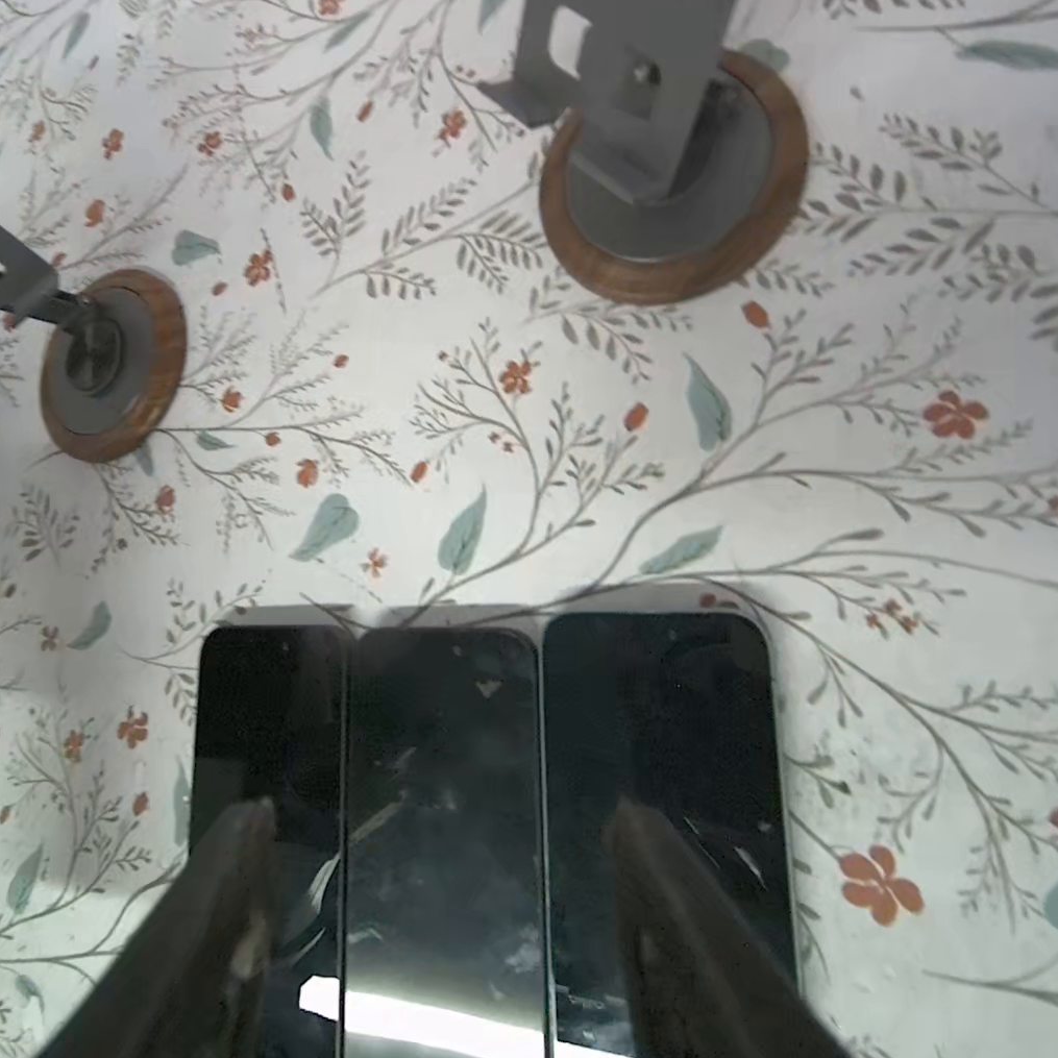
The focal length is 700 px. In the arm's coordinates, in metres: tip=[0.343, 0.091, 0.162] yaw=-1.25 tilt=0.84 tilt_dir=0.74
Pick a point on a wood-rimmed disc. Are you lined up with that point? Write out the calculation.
Wood-rimmed disc: pixel (88, 362)
Where the gripper would land if lowered vertically: (621, 742)
Offset right in the image ≈ -0.243 m
Offset up in the image ≈ 0.157 m
Image right, in the arm's axes = (cos(yaw), sin(yaw)) = (cos(-1.25), sin(-1.25)) = (0.315, -0.949)
Image up, in the arm's axes = (-sin(yaw), cos(yaw)) = (0.949, 0.315)
Move = offset right × image right + offset up × image up = -0.243 × (0.315, -0.949) + 0.157 × (0.949, 0.315) = (0.072, 0.280) m
Goal = tip + move = (0.343, 0.091) + (0.072, 0.280) = (0.415, 0.371) m
Length of the move = √(0.072² + 0.280²) = 0.289 m
Lined up (within 0.02 m)? 0.289 ≥ 0.02, so no
